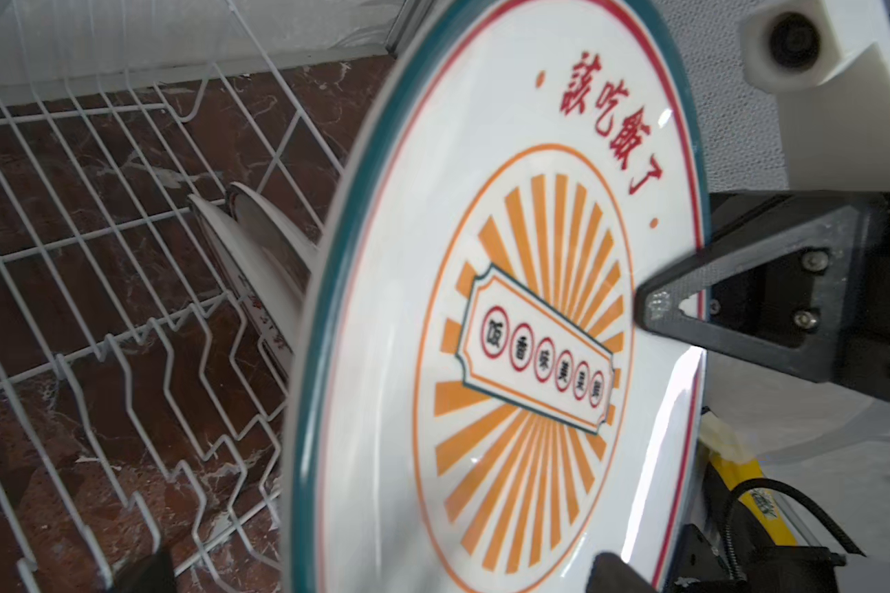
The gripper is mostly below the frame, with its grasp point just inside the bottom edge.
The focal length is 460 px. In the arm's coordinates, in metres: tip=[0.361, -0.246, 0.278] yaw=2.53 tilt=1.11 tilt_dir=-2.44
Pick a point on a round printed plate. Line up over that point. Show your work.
Round printed plate: at (494, 416)
Where the gripper would land: (376, 583)
Error right in the image: about 0.032 m
Error up in the image: about 0.037 m
Image right, in the arm's axes = (cos(yaw), sin(yaw)) = (cos(2.53), sin(2.53)) = (-0.819, 0.574)
Image up, in the arm's axes = (-sin(yaw), cos(yaw)) = (-0.574, -0.819)
Move = error right * image right + error up * image up = 0.032 * (-0.819, 0.574) + 0.037 * (-0.574, -0.819) = (-0.047, -0.012) m
New position = tip + move = (0.361, -0.246) + (-0.047, -0.012) = (0.314, -0.258) m
Length of the move = sqrt((-0.047)^2 + (-0.012)^2) = 0.049 m
Lined up to begin with (within 0.02 m)? 0.049 >= 0.02, so no
